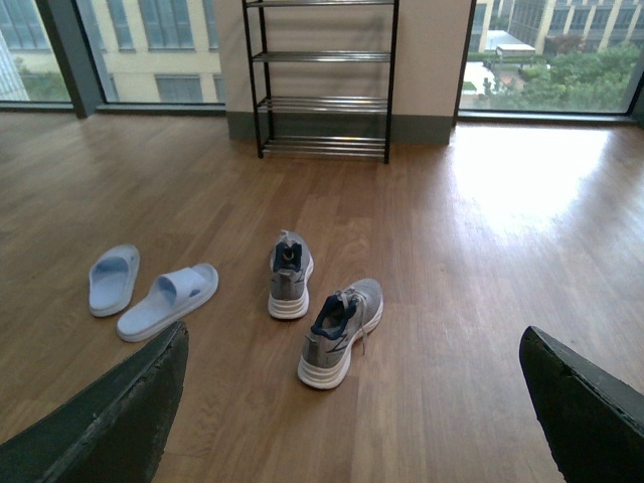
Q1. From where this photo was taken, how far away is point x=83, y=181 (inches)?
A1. 55.2 in

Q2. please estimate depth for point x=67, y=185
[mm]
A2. 1373 mm

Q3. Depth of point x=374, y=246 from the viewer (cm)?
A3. 103.3 cm

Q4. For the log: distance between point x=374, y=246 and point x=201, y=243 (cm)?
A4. 45.1 cm

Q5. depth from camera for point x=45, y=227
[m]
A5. 1.132 m

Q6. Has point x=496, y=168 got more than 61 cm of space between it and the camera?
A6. yes

